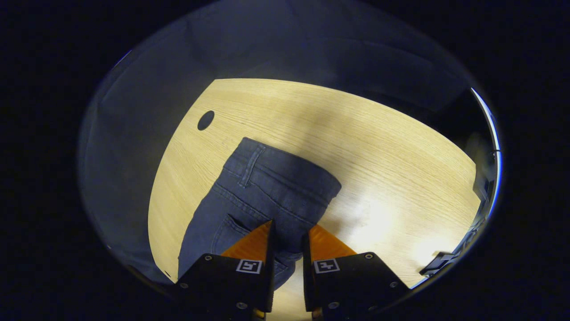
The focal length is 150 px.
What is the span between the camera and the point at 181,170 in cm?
25.4

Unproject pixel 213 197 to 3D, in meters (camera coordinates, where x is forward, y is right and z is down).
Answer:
(0.181, -0.104, 0.055)

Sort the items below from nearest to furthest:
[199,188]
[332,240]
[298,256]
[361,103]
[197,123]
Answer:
[332,240]
[298,256]
[361,103]
[199,188]
[197,123]

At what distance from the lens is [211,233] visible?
0.519ft

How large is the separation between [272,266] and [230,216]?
106 millimetres

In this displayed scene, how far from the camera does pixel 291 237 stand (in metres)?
0.127

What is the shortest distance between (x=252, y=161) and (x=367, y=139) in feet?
0.481

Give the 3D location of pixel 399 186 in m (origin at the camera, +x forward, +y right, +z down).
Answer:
(0.123, 0.129, 0.028)

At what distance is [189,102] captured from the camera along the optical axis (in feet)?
1.022

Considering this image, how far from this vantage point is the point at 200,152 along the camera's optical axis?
0.803 feet

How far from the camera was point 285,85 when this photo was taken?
225 mm

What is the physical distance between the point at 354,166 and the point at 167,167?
1.383 ft

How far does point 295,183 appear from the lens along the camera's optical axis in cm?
14.9

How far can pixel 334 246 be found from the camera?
0.284 feet

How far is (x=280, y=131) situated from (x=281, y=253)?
17.4 cm

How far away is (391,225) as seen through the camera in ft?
0.380

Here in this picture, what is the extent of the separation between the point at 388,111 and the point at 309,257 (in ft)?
0.705

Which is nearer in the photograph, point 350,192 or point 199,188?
point 350,192

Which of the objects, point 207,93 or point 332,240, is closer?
point 332,240

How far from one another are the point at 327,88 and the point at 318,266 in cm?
24.9

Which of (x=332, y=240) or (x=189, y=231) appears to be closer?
(x=332, y=240)

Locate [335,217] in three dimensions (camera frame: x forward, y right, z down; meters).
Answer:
(0.141, 0.055, 0.068)

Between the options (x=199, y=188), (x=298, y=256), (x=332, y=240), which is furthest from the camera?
(x=199, y=188)
